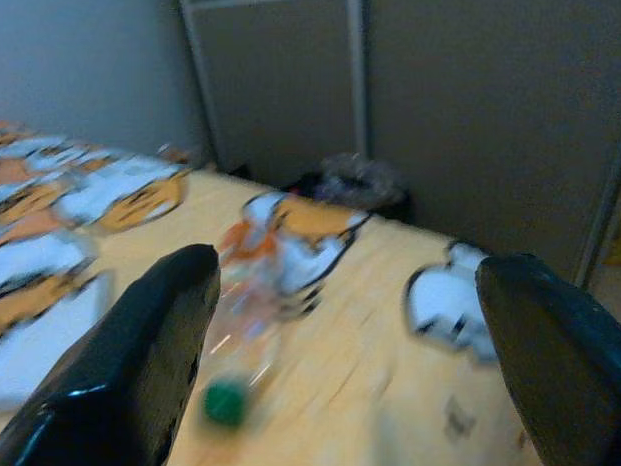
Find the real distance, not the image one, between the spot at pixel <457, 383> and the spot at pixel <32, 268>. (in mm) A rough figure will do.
360mm

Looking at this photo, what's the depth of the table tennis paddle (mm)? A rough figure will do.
not in view

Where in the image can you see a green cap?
<226, 402>

